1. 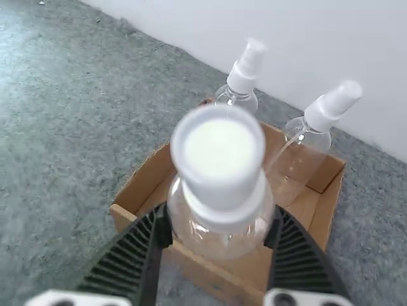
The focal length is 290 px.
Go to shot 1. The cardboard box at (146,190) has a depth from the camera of 280 millimetres.
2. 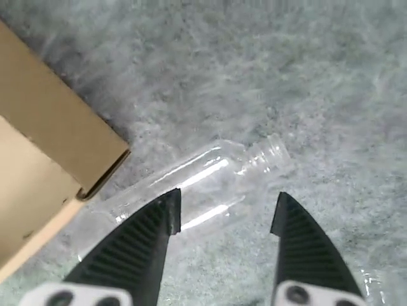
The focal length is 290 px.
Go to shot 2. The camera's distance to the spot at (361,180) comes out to 156 millimetres.
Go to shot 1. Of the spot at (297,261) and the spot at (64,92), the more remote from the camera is the spot at (64,92).
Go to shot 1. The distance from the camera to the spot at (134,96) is 371 millimetres.
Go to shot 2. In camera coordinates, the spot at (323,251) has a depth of 94 millimetres.
